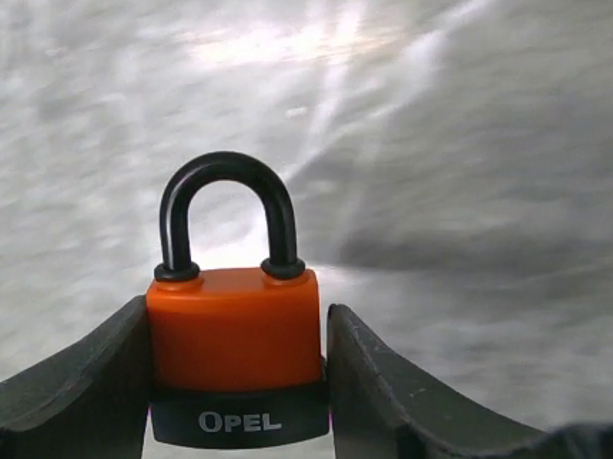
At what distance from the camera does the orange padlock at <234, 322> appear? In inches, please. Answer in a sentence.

Measured from the camera, the orange padlock at <234, 322> is 5 inches away.

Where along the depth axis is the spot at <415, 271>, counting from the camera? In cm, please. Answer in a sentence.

Relative to the camera, the spot at <415, 271> sits at a depth of 21 centimeters.

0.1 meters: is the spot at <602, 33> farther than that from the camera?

yes

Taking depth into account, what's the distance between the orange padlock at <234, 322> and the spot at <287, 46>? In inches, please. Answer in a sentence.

Taking depth into account, the orange padlock at <234, 322> and the spot at <287, 46> are 5 inches apart.

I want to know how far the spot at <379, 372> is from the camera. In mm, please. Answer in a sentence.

The camera is separated from the spot at <379, 372> by 95 millimeters.

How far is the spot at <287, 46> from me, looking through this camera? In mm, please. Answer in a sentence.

Seen from the camera, the spot at <287, 46> lies at a depth of 202 millimeters.

